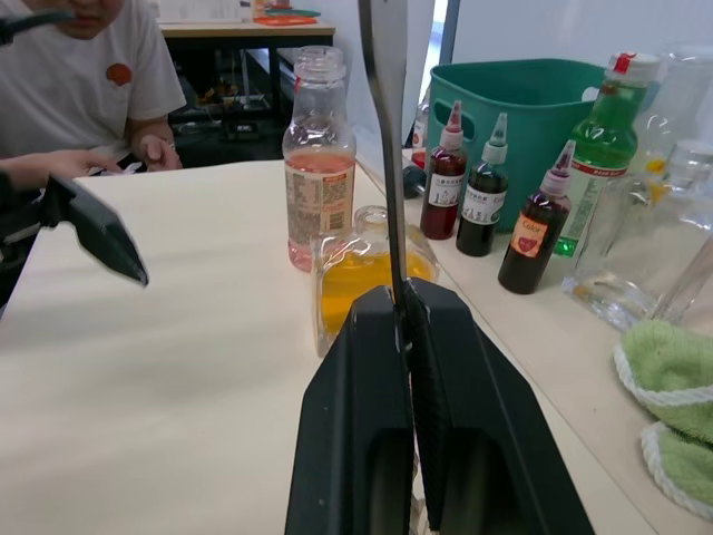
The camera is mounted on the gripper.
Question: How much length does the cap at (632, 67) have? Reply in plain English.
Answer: around 38mm

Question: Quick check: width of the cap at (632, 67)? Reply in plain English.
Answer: Maybe 25mm.

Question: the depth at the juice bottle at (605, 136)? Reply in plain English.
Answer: Around 409mm.

